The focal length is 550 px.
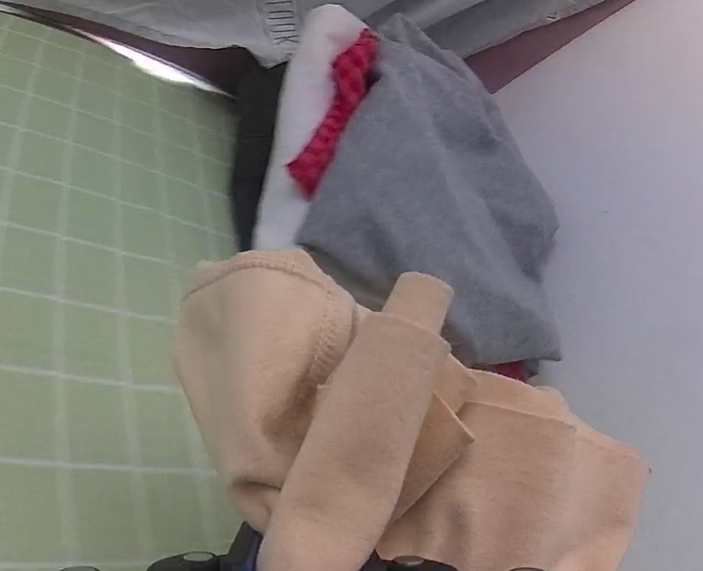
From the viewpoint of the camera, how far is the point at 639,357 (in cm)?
42.2

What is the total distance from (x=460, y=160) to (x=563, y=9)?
0.25 meters

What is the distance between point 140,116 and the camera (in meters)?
0.45

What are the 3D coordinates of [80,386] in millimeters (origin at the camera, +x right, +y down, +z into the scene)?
(-141, 48, 256)

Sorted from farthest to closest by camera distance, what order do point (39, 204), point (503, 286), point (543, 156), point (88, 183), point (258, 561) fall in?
point (543, 156) → point (503, 286) → point (88, 183) → point (39, 204) → point (258, 561)

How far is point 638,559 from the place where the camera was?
36.3cm

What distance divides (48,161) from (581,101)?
0.50 meters

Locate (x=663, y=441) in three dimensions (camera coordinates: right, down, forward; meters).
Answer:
(0.260, 0.114, 0.383)

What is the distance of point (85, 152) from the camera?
0.37m

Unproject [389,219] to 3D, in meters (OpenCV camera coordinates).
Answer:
(0.024, -0.041, 0.337)

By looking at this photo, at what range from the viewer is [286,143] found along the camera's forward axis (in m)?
0.41

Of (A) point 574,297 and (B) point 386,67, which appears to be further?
(A) point 574,297

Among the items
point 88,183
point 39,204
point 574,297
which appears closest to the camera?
point 39,204

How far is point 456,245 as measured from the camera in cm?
36.1

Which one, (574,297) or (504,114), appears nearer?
(574,297)

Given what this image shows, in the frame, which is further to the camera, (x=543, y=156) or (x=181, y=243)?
(x=543, y=156)

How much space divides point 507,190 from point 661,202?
0.481 ft

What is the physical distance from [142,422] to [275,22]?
37.6cm

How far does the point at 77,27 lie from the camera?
41.5 centimetres

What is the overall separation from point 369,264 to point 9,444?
0.717ft

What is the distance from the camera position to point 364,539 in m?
0.10

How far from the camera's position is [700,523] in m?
0.34

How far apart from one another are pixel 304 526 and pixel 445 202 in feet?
0.98
